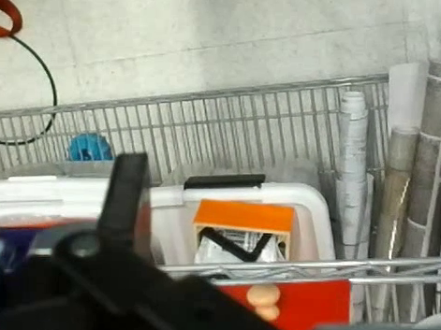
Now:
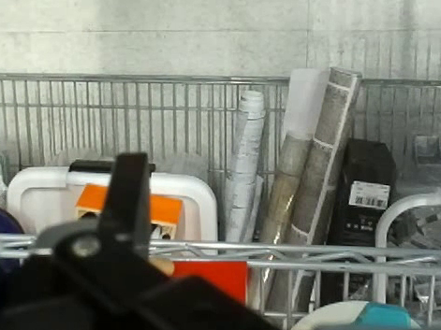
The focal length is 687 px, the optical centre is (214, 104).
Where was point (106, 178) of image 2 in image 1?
[216, 192]
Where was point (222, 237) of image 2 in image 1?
[338, 238]
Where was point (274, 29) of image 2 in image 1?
[368, 25]
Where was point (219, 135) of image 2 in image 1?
[325, 136]
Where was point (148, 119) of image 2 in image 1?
[254, 128]
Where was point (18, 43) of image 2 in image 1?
[125, 69]
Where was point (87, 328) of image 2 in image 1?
on the gripper
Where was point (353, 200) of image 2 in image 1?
out of view
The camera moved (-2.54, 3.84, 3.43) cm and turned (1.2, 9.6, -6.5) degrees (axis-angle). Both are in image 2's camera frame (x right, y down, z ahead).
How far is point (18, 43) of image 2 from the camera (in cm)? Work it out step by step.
In image 1: (125, 69)
Lens distortion: small
Corrected for the turn = (125, 69) rotated by (-1.2, -9.6, 6.5) degrees = (9, 66)
Parallax in y = 66 - 43 = 23 px
Pixels from centre = 66 - 104 = -38 px
Depth = (focal length * move down - pixels from centre * move ahead) / parallax = (687 * 3.84 - (-38) * 3.43) / 23 = (2638.08 - (-130.34)) / 23 = 2768.42 / 23 = 120.4 cm
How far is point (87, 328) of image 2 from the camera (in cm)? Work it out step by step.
In image 1: it moves with the camera, so can't triangulate
Depth: about 11.5 cm
